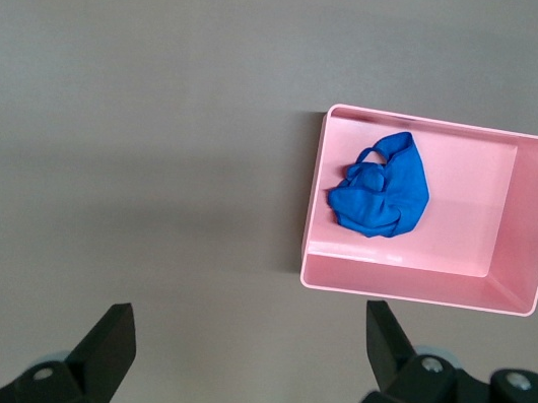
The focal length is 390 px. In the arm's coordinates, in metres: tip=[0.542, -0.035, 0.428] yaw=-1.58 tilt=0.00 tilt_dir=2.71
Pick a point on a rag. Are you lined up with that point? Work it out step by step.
Rag: pixel (385, 191)
Going straight down, the gripper lands at: (267, 171)
Gap right in the image ~ 0.169 m
Gap up in the image ~ -0.026 m
Image right, in the arm's axes = (cos(yaw), sin(yaw)) = (cos(-1.58), sin(-1.58)) = (-0.009, -1.000)
Image up, in the arm's axes = (-sin(yaw), cos(yaw)) = (1.000, -0.009)
Move = gap right * image right + gap up * image up = 0.169 * (-0.009, -1.000) + (-0.026) * (1.000, -0.009) = (-0.028, -0.169) m
Target = tip + move = (0.542, -0.035) + (-0.028, -0.169) = (0.514, -0.204) m
Distance to move = sqrt((-0.028)**2 + (-0.169)**2) = 0.171 m
Lined up (within 0.02 m)? 0.171 >= 0.02, so no
